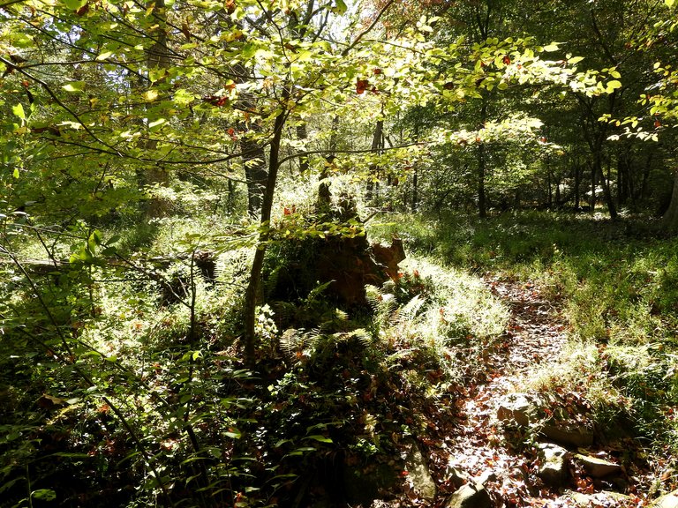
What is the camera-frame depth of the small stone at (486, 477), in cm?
409.0
